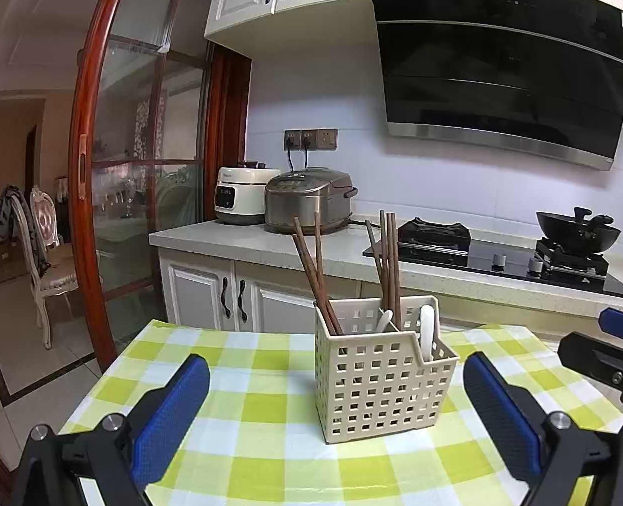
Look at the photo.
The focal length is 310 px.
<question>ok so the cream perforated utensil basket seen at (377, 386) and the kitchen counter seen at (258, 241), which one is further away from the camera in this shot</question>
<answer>The farther one is the kitchen counter.</answer>
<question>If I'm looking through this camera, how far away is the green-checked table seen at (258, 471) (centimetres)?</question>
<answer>Close to 25.8 centimetres.</answer>
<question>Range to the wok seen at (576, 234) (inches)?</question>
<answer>23.9 inches.</answer>
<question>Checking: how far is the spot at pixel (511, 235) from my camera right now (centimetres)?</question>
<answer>It's 101.9 centimetres away.</answer>
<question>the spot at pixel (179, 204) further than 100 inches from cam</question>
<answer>No.</answer>
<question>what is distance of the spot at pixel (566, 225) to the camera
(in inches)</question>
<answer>I'd estimate 24.9 inches.</answer>
